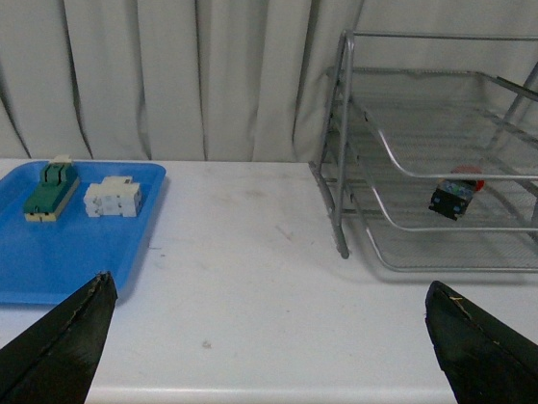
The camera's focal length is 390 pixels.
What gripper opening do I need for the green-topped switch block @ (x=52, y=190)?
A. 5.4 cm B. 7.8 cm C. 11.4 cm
A
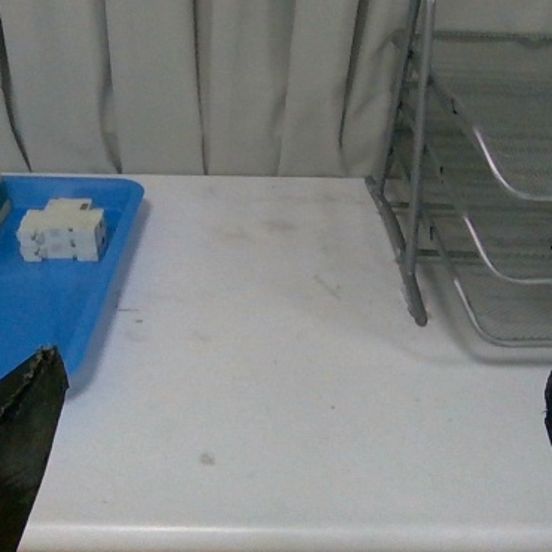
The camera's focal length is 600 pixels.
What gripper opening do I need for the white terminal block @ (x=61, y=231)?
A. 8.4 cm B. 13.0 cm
A
